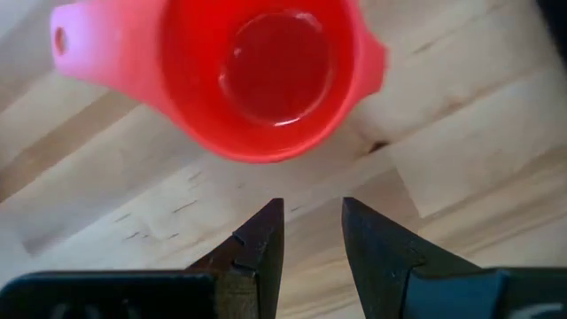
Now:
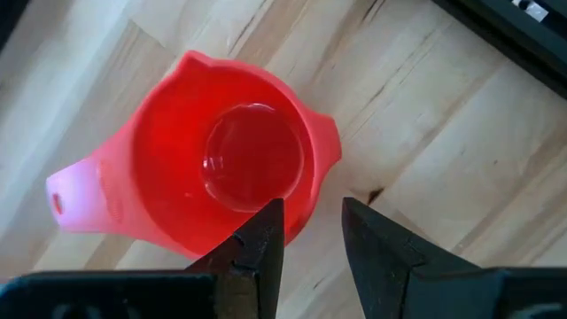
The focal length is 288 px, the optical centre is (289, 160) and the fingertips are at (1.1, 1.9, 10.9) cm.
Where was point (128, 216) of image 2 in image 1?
[142, 81]
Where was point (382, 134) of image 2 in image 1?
[410, 90]
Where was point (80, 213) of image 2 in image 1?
[87, 64]
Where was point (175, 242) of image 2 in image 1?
[183, 120]
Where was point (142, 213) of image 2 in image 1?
[157, 81]
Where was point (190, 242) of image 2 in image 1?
[196, 125]
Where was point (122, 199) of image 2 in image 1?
[139, 61]
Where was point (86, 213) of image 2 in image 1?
[95, 65]
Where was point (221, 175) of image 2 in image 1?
[239, 74]
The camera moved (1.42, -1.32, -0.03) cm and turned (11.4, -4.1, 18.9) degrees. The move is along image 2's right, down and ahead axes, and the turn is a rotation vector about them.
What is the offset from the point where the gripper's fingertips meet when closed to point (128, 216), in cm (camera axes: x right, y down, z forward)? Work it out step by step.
Match in image 1: (142, 81)
Lens distortion: small
Corrected for the turn = (142, 81) rotated by (-11.4, 4.1, -18.9) degrees = (162, 186)
Disparity in x = 162 − 128 = 34 px
Pixels from centre = 162 − 289 = -127 px
Depth = (focal length × move right − pixels from centre × move ahead) / disparity = (288 × 1.42 − (-127) × (-0.03)) / 34 = (408.96 − 3.81) / 34 = 405.15 / 34 = 11.9 cm
Right of the camera = (x − centre x) × depth / focal length = (128 − 289) × 11.9 / 288 = -6.7 cm
Down from the camera = (y − centre y) × depth / focal length = (216 − 160) × 11.9 / 288 = 2.3 cm
From the fingertips = (right, down, depth) − fingertips = (-6.7, 2.3, 11.9) − (1.1, 1.9, 10.9) = (-7.8, 0.4, 1.0) cm
Between the fingers? no
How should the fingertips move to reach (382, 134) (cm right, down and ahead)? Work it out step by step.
Match in image 1: (410, 90)
Lens distortion: small
Corrected for the turn = (410, 90) rotated by (-11.4, 4.1, -18.9) degrees = (409, 108)
Disparity in x = 409 − 382 = 27 px
Pixels from centre = 409 − 289 = 120 px
Depth = (focal length × move right − pixels from centre × move ahead) / disparity = (288 × 1.42 − 120 × (-0.03)) / 27 = (408.96 − (-3.6)) / 27 = 412.56 / 27 = 15.3 cm
Right of the camera = (x − centre x) × depth / focal length = (382 − 289) × 15.3 / 288 = 4.9 cm
Down from the camera = (y − centre y) × depth / focal length = (134 − 160) × 15.3 / 288 = -1.4 cm
From the fingertips = (right, down, depth) − fingertips = (4.9, -1.4, 15.3) − (1.1, 1.9, 10.9) = (3.8, -3.3, 4.4) cm
Between the fingers? no
